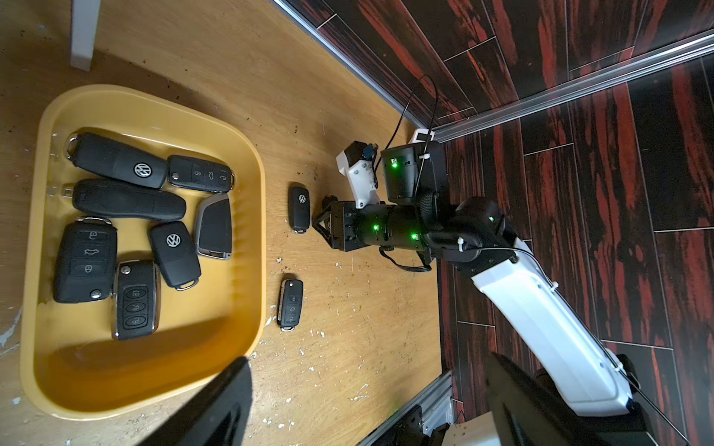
Prompt: Could you tell me how far apart the point at 182,217 and the point at 581,326 really are?
Response: 45.6 centimeters

Prompt: How long would a straight line from the point at 371,161 to the point at 372,113 be?
Response: 30.3 centimeters

Prompt: Which would the camera see as farther away: the point at 372,113 or the point at 371,161?
Response: the point at 372,113

Prompt: hey which is further back, the point at 508,183 or the point at 129,104
Response: the point at 508,183

Prompt: Work out how far the point at 562,398 is from the point at 508,183.
Response: 56.0 centimeters

Prompt: Give me the depth of the point at 182,217.
Response: 27.3 centimeters

Prompt: What's the distance to the point at 562,398 from the camera position?
Response: 28.9 centimeters

